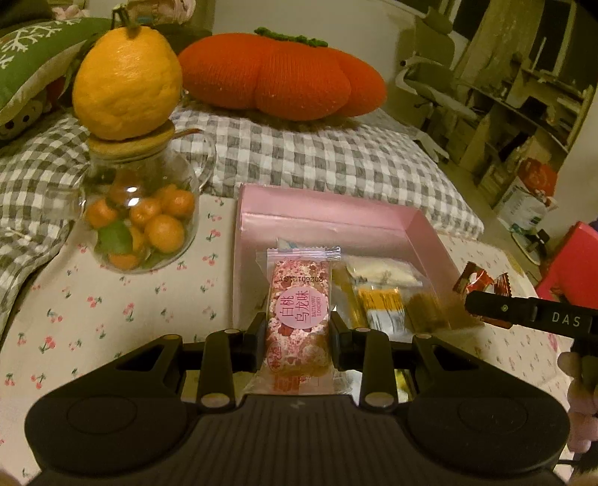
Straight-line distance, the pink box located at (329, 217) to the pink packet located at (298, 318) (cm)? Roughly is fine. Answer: Approximately 24 centimetres
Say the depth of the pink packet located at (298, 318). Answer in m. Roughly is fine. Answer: Approximately 0.14 metres
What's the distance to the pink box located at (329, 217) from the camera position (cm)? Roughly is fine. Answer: Approximately 36 centimetres
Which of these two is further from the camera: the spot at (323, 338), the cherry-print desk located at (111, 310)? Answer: The cherry-print desk located at (111, 310)
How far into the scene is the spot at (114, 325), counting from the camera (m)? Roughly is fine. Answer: Approximately 0.20 metres
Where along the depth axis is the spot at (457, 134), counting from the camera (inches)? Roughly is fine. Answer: Approximately 77 inches
